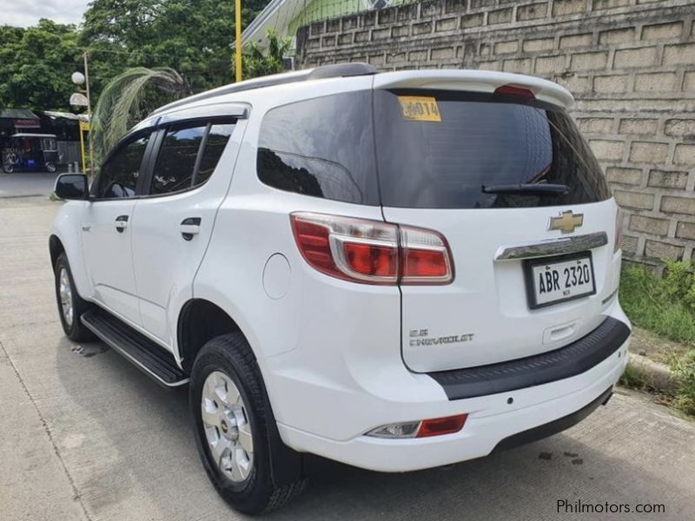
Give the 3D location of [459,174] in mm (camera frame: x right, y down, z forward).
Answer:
(415, -321, 2078)

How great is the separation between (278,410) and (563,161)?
160 cm

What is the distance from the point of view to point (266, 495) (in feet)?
7.55

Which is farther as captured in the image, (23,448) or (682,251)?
(682,251)

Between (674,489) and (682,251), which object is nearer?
(674,489)

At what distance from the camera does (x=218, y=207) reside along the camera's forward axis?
2518 millimetres

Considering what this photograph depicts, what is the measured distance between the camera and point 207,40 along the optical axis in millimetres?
25641

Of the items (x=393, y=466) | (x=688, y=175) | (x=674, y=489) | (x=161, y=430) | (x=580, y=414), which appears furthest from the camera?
(x=688, y=175)

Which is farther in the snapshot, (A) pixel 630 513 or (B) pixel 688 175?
(B) pixel 688 175

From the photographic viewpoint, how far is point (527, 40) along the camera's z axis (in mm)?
5891

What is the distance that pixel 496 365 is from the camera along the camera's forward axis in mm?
2094

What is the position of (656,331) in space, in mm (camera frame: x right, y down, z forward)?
(2463, 565, 4457)

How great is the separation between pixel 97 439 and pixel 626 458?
2.90 m

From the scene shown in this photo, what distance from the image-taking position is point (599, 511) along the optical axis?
8.41ft

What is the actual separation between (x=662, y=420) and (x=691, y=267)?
1894mm

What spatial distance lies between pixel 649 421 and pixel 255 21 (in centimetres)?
1397

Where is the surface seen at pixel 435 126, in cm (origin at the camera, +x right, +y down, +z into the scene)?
(33, -50, 210)

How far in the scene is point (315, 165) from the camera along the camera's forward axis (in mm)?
2133

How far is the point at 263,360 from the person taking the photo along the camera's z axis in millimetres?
2145

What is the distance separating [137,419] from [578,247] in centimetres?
264

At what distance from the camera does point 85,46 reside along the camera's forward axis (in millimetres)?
26922

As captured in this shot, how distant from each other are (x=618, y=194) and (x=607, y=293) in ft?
10.3

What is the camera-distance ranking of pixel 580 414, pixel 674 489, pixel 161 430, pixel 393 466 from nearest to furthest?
pixel 393 466 < pixel 580 414 < pixel 674 489 < pixel 161 430
